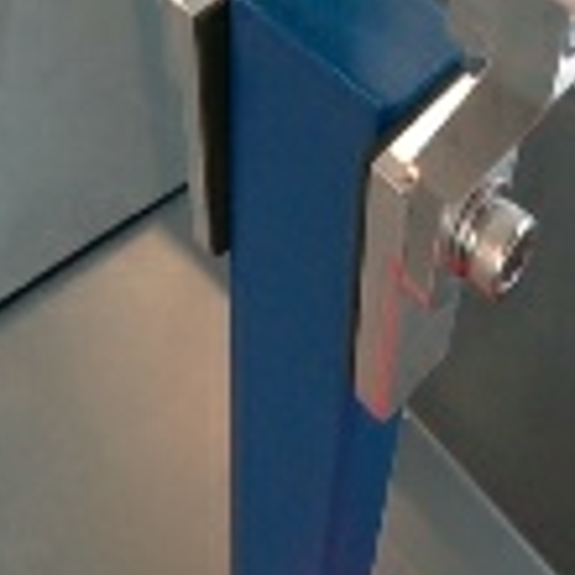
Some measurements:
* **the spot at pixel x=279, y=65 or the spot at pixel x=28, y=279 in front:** The spot at pixel x=279, y=65
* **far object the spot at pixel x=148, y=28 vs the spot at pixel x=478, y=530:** The spot at pixel x=148, y=28
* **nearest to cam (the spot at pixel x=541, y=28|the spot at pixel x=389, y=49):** The spot at pixel x=541, y=28
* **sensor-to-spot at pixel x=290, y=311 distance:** 0.153 m
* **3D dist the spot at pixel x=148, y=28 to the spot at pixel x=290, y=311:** 0.396 m
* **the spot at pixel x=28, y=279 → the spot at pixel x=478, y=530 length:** 0.269 m
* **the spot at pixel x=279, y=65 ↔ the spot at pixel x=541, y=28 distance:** 0.041 m
